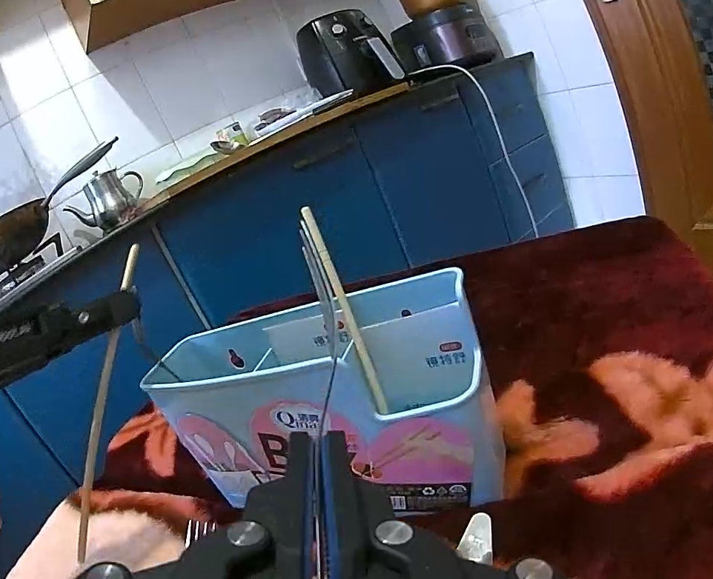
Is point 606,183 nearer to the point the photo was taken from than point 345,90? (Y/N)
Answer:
N
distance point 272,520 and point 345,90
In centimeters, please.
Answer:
About 121 cm, straight-line.
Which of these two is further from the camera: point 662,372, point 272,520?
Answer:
Farther: point 662,372
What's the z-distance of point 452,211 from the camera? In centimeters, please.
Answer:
Depth: 113 cm.
